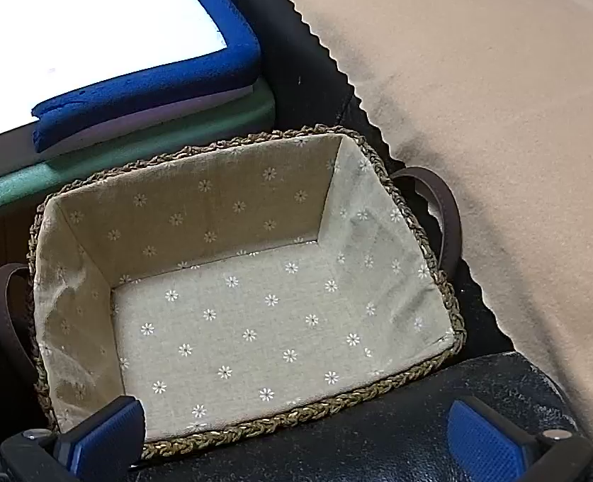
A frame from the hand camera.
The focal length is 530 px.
Measured from the camera, the white table at pixel (83, 17) is 52 centimetres away.
The distance between the lens and the basket at pixel (69, 258) is 33 centimetres.
The distance from the camera to point (4, 310) is 25 centimetres.
As far as I can tell, point (91, 182) is 33 centimetres from the camera.
The actual distance between the basket at pixel (69, 258) and the white table at pixel (83, 17) is close to 34 centimetres.
As far as I can tell, point (358, 216) is 36 centimetres from the camera.
The distance from the camera to point (50, 354) is 26 centimetres.
The depth at point (218, 373) is 35 centimetres.
